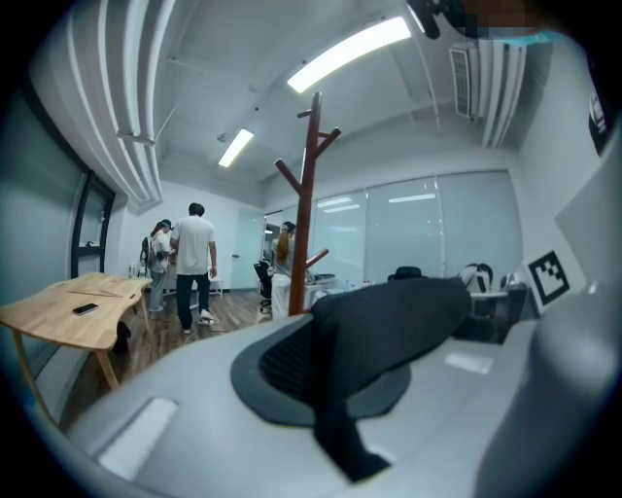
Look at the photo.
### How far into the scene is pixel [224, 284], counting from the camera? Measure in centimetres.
Roughly 357.3 centimetres from the viewpoint.

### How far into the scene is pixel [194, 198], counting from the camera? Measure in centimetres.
Roughly 302.8 centimetres from the viewpoint.

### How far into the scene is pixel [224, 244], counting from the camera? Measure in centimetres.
Roughly 360.2 centimetres from the viewpoint.

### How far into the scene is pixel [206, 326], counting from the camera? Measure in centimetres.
Roughly 179.1 centimetres from the viewpoint.

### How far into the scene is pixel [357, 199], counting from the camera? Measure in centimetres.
Roughly 251.8 centimetres from the viewpoint.

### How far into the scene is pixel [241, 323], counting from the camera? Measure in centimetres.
Roughly 215.8 centimetres from the viewpoint.

